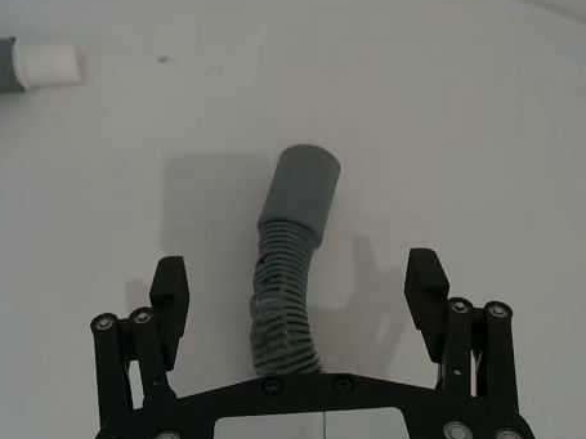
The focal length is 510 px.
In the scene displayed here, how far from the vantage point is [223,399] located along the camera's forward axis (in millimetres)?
114

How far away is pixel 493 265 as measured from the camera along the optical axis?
206 millimetres

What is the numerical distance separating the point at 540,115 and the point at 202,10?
17.5 cm

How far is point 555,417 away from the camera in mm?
180

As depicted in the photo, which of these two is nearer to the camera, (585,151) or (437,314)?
(437,314)

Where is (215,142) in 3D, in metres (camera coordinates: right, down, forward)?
(-0.034, -0.034, 0.220)

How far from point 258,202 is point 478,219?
9.4cm

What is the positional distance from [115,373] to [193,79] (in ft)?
0.484

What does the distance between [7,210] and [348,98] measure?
0.507 feet

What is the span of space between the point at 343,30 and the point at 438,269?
0.482 feet

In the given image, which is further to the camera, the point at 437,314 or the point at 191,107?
the point at 191,107

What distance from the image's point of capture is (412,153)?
228mm

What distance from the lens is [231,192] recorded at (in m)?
0.210

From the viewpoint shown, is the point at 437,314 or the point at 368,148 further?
the point at 368,148

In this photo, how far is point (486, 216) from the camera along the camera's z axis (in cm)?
21.8

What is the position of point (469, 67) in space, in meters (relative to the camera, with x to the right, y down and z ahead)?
(0.088, -0.076, 0.252)

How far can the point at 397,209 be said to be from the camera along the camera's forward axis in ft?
0.705

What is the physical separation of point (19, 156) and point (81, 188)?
3.2cm

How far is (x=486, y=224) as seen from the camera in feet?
0.709

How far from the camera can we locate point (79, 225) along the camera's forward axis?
195 mm

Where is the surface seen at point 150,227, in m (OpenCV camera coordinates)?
(-0.057, 0.003, 0.199)
